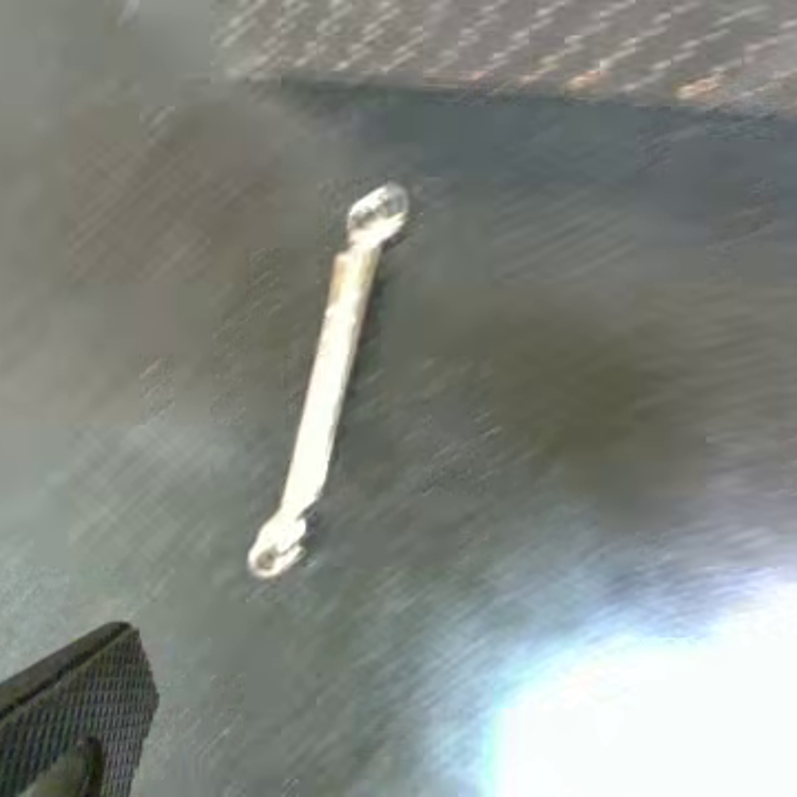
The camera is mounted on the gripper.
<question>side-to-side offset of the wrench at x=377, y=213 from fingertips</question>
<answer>Left 7.3 cm.</answer>
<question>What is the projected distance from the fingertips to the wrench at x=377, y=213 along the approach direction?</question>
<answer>30.4 cm.</answer>
